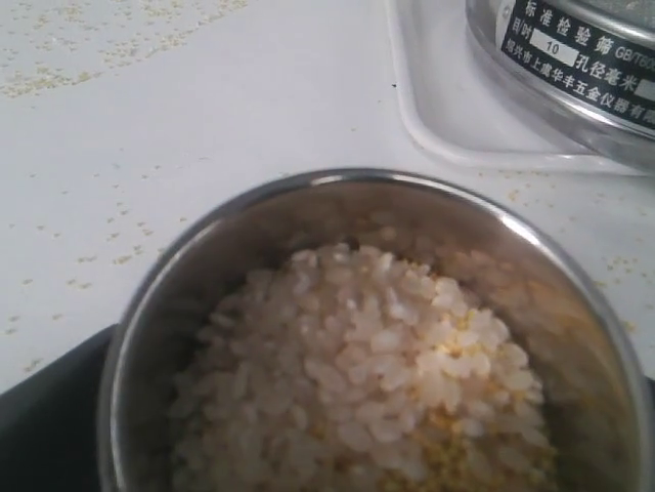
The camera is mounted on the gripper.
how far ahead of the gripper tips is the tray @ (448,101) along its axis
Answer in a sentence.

Moving straight along its axis, the tool tip reaches the level of the tray @ (448,101) after 5.1 inches.

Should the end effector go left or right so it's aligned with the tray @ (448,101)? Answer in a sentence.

The side of the gripper that the tray @ (448,101) is on is the right.

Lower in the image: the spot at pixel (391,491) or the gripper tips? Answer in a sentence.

The spot at pixel (391,491) is lower in the image.

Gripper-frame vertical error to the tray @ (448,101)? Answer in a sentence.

The gripper's vertical error to the tray @ (448,101), expressed in its own frame, is 1.7 inches up.

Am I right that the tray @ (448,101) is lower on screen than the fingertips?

No.

